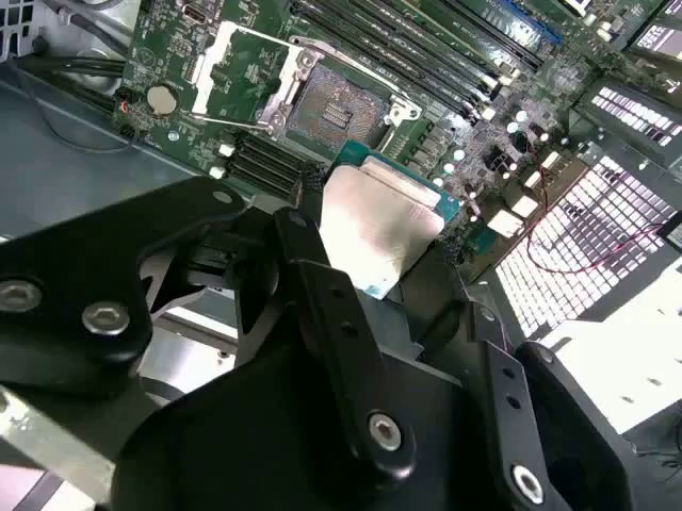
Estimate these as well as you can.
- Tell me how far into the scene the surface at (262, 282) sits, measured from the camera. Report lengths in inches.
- 4.2 in
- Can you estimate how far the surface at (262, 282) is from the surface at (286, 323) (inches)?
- 0.8 in
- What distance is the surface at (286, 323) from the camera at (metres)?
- 0.089 m
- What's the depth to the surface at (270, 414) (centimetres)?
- 6.4 cm
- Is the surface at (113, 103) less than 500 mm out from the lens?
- yep
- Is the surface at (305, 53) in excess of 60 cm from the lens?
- nope
